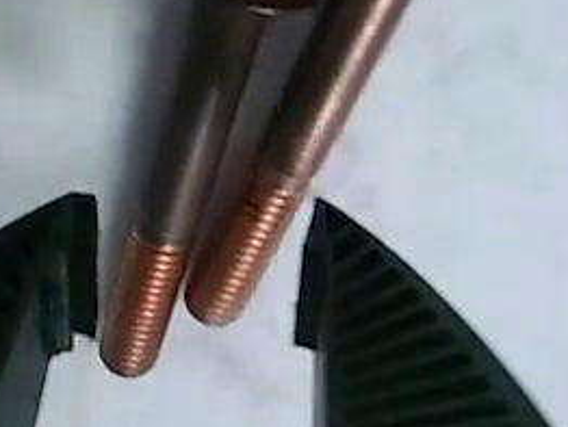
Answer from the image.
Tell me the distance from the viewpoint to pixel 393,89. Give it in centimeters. Pixel 393,89 sits about 14 centimeters away.
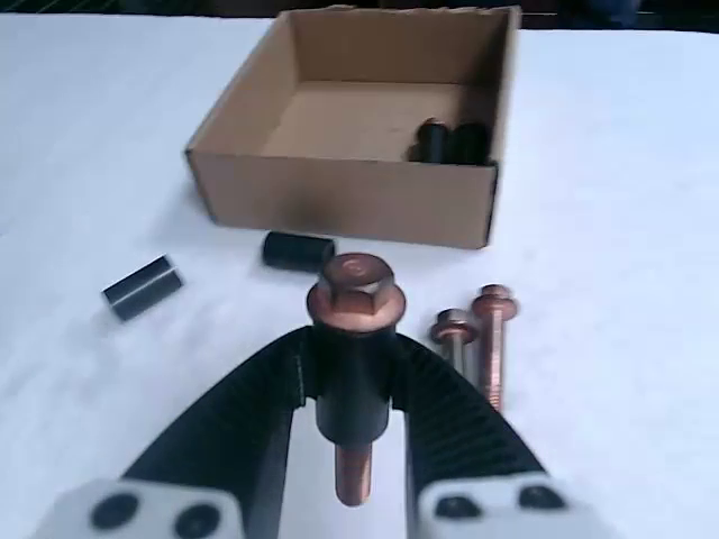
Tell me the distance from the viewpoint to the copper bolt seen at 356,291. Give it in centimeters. The copper bolt seen at 356,291 sits about 11 centimeters away.
